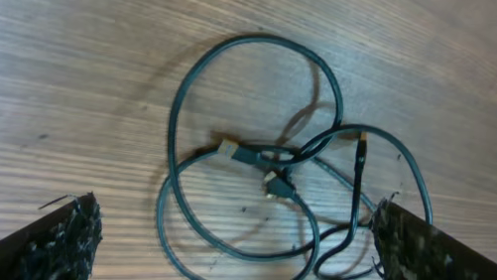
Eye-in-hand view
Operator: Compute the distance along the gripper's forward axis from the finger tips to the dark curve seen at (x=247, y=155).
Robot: About 5.1 inches.
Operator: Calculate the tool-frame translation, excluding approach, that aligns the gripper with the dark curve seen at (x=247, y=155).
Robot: 0.2 inches to the right; 2.8 inches down.
